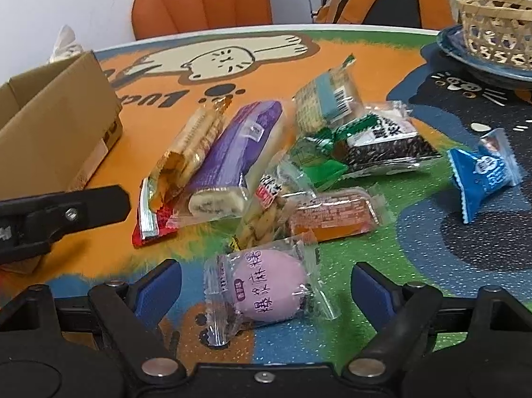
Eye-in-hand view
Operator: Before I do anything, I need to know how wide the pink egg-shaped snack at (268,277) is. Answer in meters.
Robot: ~0.034 meters.
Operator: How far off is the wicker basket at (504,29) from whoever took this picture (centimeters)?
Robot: ~24.6 centimeters.
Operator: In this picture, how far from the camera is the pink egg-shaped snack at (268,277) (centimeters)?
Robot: ~16.4 centimeters.
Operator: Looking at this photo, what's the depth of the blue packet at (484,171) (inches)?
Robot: ~6.9 inches.
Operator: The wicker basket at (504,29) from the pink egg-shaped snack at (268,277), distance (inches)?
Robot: ~11.7 inches.
